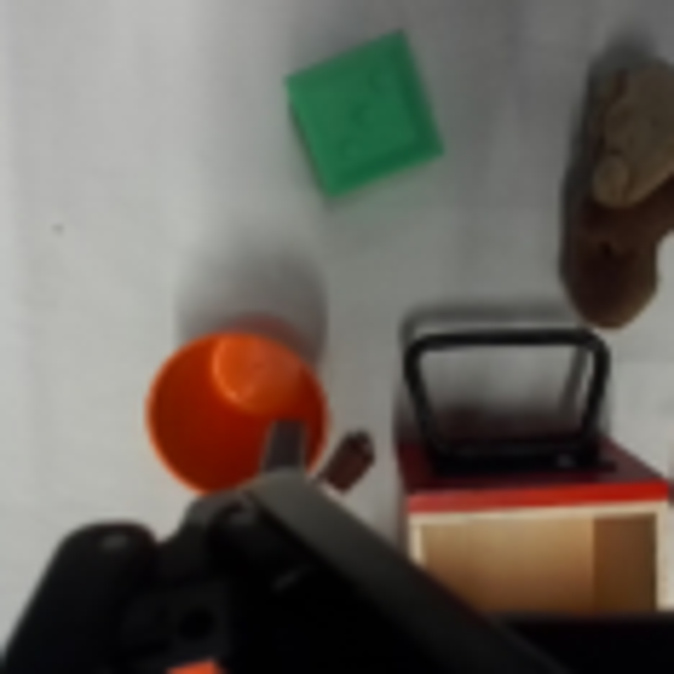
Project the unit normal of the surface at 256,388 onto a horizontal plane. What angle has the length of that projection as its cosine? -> About 88°.
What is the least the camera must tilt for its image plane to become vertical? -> About 77°.
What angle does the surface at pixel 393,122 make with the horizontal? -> About 8°.
